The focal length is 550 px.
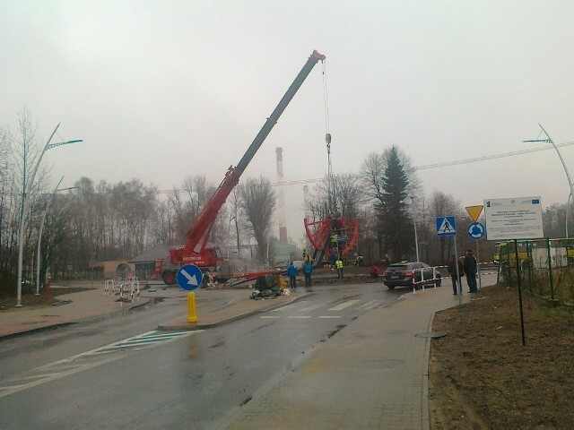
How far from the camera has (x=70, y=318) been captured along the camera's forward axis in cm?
1995

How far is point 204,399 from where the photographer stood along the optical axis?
7.29 meters

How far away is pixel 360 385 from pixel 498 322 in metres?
6.38

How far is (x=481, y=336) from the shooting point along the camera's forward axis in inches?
427

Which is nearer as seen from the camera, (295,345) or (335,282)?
(295,345)

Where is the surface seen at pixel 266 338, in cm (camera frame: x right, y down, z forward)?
(-47, 290, 1290)

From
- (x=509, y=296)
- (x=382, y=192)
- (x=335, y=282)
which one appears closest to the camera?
(x=509, y=296)

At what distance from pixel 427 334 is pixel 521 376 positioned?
4.53m

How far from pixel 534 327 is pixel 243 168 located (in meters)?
25.7

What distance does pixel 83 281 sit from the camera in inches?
2699

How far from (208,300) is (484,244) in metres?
54.3

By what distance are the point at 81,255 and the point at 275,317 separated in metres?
65.9

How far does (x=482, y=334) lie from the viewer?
11.0 metres

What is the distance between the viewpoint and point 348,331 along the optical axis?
1302 cm

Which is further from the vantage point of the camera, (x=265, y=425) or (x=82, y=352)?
(x=82, y=352)

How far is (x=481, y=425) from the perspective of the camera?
557 centimetres

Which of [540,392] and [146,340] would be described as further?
[146,340]

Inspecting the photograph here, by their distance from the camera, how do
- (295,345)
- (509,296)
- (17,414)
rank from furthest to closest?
(509,296), (295,345), (17,414)

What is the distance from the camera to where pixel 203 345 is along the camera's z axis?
477 inches

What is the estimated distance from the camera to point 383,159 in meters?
65.9

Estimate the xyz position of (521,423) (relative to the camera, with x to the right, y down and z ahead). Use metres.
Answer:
(2.34, 2.08, 5.47)

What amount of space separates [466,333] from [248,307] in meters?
10.1

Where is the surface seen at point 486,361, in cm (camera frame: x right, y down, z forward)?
(307, 226, 845)
